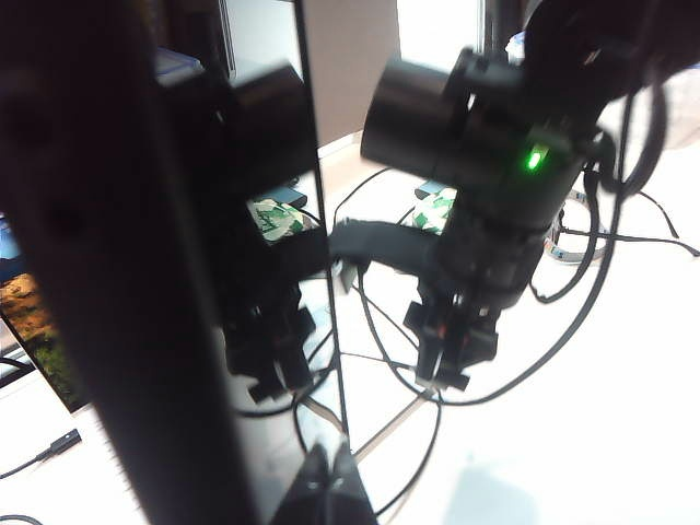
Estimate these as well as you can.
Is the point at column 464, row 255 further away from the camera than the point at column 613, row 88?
Yes.

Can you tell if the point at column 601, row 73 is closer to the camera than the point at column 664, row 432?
Yes.

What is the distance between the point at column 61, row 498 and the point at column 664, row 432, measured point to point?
Roughly 18.1 inches.

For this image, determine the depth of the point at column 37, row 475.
16.0 inches from the camera.

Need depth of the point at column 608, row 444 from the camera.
I'd say 14.3 inches.

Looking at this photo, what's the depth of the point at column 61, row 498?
About 15.2 inches.

